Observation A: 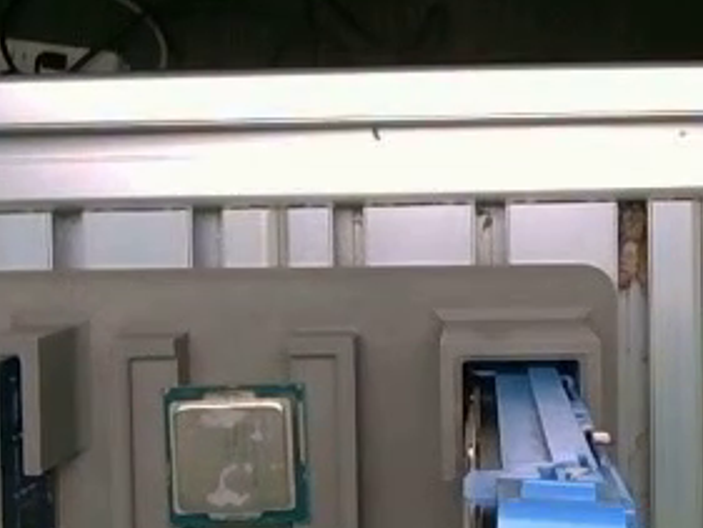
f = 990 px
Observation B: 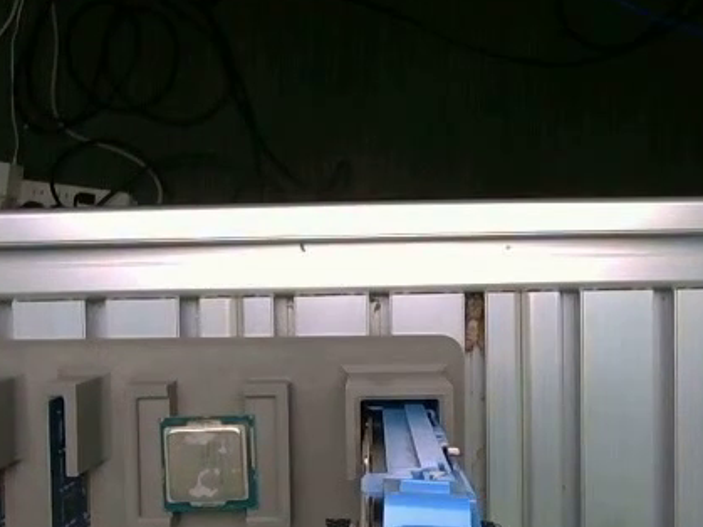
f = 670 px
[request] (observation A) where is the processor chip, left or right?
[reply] Left.
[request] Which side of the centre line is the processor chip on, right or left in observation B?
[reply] Left.
